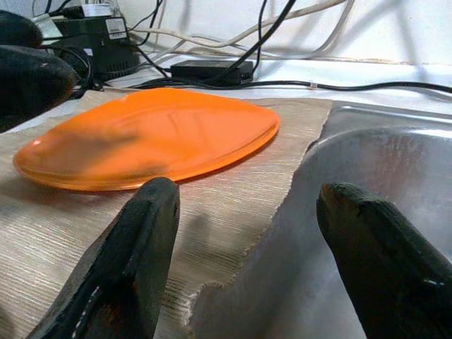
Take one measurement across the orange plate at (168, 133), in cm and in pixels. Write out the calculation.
Physical size ≈ 22.8 cm
Edge pixels: (14, 161), (276, 115)
Size in the image = √((276 − 14)² + (161 − 115)²) = 266 px
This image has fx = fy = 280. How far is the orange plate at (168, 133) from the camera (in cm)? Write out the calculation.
Depth = focal length × physical size / size in the image = 280 × 22.8 / 266 = 24.0 cm
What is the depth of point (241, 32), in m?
0.454
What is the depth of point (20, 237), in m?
0.158
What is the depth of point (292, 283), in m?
0.281
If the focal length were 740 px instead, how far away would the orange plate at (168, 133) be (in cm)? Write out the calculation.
Depth = focal length × physical size / size in the image = 740 × 22.8 / 266 = 63.4 cm
